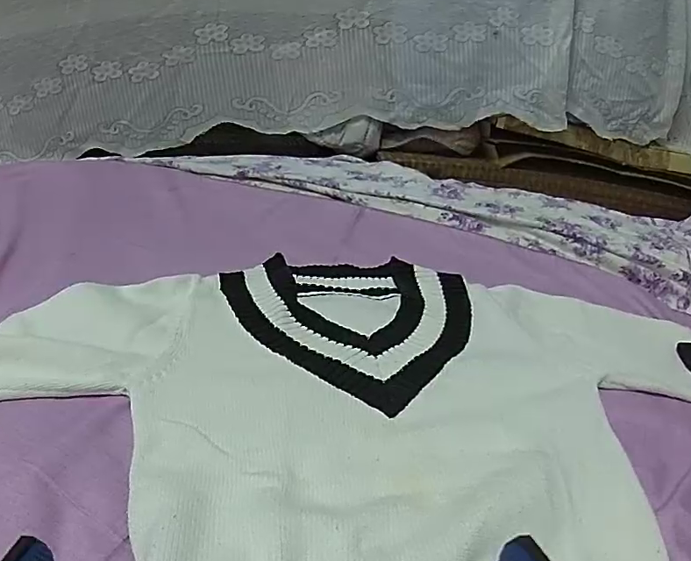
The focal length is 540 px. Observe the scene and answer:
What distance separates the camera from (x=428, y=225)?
644 millimetres

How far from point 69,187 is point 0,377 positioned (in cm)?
40.9

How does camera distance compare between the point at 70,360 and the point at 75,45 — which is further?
the point at 75,45

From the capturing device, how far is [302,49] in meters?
0.800

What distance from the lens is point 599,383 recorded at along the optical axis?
41.3cm

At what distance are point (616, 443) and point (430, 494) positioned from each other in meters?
0.164

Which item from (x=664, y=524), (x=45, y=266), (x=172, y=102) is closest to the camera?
(x=664, y=524)

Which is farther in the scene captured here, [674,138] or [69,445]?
[674,138]

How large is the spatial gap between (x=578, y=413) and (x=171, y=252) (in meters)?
0.420

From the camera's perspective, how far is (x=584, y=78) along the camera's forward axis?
0.775 meters

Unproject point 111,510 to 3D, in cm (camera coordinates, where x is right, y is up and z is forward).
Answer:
(-13.1, -12.7, 26.4)

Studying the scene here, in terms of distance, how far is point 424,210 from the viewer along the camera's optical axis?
66.9 centimetres

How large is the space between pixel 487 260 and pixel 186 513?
435 mm

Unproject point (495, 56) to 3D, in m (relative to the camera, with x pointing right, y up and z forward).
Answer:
(0.237, 0.356, 0.773)

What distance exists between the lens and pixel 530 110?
2.607 ft

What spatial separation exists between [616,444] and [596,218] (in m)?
0.441

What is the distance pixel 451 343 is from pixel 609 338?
177mm

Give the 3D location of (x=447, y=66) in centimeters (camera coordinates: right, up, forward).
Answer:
(16.4, 33.9, 79.0)

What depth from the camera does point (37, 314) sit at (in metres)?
0.405

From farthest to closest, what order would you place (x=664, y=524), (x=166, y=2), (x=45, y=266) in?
(x=166, y=2)
(x=45, y=266)
(x=664, y=524)

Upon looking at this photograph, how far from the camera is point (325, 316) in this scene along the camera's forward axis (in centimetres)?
46.4

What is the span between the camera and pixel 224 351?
1.323 feet

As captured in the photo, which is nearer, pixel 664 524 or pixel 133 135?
pixel 664 524
